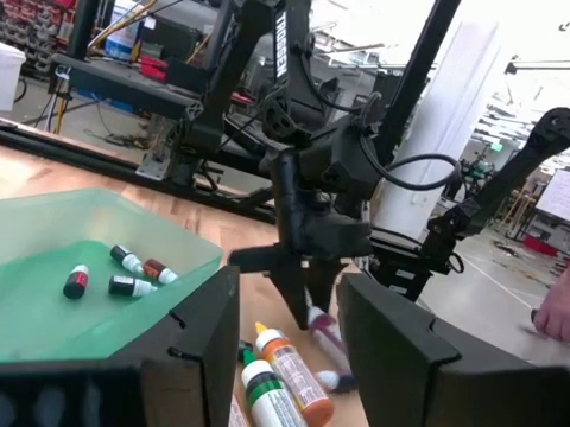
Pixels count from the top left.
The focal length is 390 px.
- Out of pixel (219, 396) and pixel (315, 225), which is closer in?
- pixel (219, 396)
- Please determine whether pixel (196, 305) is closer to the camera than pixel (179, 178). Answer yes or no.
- yes
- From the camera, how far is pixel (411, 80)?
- 71.2 cm
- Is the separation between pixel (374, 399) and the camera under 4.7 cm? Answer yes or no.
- no
